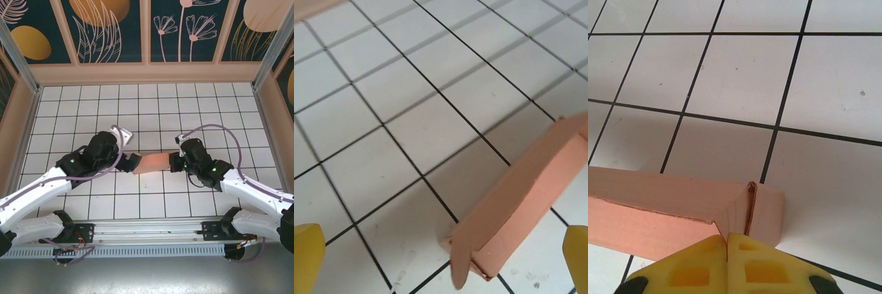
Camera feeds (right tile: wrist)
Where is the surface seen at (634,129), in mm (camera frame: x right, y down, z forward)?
(-112, -19, 283)

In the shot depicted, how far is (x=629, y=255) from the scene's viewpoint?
23.5cm

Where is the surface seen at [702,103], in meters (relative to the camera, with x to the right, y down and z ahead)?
(-0.034, -0.044, 0.266)

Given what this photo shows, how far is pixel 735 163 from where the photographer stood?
0.767 feet

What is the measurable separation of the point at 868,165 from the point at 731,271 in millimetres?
171

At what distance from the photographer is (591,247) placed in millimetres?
249

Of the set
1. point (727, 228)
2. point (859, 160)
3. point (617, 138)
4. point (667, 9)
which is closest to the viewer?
point (727, 228)

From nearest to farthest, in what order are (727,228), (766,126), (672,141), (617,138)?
(727,228), (766,126), (672,141), (617,138)

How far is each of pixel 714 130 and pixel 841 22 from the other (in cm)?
15.5

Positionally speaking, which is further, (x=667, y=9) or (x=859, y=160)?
(x=667, y=9)

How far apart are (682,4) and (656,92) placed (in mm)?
124

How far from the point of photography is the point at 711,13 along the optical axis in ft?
1.001

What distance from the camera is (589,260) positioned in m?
0.245

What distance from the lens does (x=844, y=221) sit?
0.633 feet

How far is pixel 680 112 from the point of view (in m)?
0.271

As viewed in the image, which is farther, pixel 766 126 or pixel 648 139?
pixel 648 139

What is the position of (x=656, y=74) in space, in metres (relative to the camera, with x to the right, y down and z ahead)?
(-0.092, -0.084, 0.300)

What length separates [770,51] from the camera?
0.860ft

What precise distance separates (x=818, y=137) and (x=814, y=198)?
0.167 feet

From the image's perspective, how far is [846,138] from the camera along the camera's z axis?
212mm

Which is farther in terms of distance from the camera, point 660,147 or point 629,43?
point 629,43

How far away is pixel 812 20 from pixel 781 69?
0.059m
